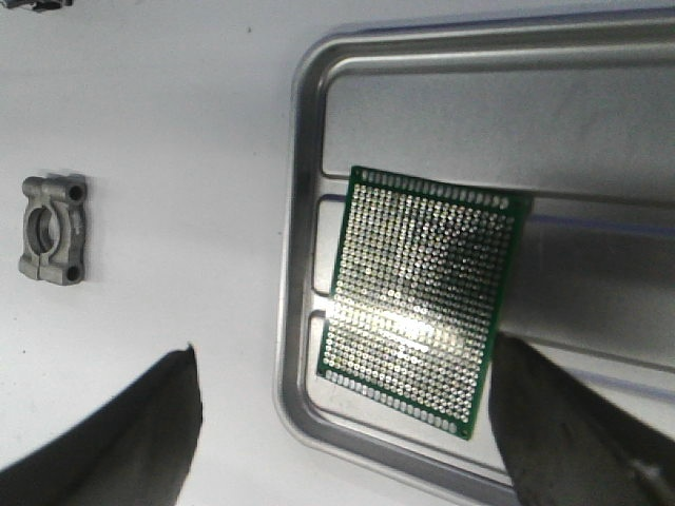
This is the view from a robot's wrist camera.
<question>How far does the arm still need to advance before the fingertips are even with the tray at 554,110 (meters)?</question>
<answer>0.056 m</answer>
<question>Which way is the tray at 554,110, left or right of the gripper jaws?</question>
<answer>Right</answer>
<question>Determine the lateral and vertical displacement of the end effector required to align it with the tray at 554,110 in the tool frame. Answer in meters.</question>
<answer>0.059 m to the right and 0.053 m up</answer>
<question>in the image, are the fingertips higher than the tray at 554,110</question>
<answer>No</answer>
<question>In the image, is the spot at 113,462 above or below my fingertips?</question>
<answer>Below</answer>
